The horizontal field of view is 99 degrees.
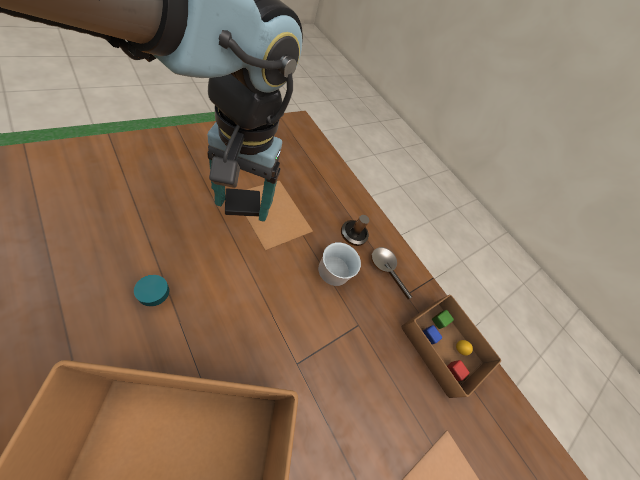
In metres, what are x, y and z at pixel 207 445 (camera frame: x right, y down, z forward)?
(-0.155, 0.283, 0.377)

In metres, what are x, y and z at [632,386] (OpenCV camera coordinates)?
(1.915, 0.898, 1.677)

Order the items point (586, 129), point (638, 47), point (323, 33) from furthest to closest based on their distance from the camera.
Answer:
point (323, 33)
point (586, 129)
point (638, 47)

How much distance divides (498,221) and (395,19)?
1.882 meters

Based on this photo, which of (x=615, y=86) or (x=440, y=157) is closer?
(x=615, y=86)

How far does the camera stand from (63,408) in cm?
28.3

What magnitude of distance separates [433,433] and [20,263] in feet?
2.402

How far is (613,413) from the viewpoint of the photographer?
1539 millimetres

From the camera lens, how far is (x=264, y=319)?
491mm

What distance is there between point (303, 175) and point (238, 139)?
16.78 inches

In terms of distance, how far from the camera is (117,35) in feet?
0.520

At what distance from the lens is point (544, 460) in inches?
19.68

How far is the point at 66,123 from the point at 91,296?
5.533 feet

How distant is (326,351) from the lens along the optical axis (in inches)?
19.39

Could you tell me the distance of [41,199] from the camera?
492 mm

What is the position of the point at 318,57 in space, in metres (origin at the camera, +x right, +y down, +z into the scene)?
(-0.015, -1.821, 2.730)

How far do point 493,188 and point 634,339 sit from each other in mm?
1262

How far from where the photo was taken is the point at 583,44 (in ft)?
4.875

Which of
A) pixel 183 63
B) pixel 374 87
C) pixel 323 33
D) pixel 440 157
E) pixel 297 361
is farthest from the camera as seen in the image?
pixel 323 33

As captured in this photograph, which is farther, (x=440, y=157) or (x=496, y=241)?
(x=440, y=157)

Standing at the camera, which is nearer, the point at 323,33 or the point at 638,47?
the point at 638,47

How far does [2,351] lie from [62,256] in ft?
0.487

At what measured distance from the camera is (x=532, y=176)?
6.143ft
